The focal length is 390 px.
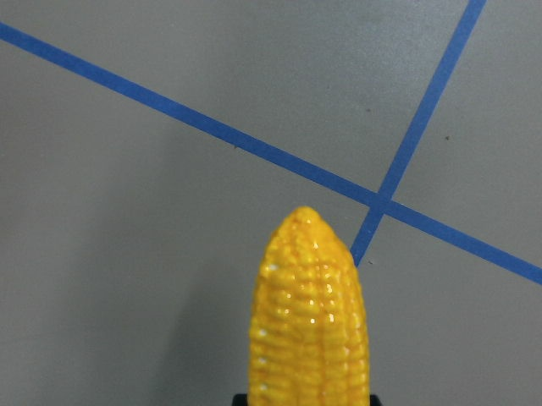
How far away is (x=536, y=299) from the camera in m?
0.263

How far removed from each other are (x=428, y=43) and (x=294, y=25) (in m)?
0.087

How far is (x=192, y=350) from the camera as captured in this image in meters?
0.266

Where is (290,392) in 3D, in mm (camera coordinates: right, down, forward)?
(6, 57, 117)

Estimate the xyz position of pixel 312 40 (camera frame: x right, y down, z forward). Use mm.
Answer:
(27, -105, 253)

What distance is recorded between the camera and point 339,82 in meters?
0.254

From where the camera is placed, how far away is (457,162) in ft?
0.844

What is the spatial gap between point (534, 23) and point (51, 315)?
1.230ft

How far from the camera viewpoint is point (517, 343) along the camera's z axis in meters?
0.265

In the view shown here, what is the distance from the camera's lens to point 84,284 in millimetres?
264

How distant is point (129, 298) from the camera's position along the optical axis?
26.4cm

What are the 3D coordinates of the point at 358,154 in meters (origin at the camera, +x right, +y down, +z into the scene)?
(0.058, -0.031, 0.257)

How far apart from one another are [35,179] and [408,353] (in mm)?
277

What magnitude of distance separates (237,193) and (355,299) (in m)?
0.147

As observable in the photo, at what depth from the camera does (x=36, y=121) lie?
0.845 feet

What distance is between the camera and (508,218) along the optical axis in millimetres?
260

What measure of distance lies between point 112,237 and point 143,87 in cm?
10.2

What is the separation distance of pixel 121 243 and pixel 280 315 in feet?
0.572
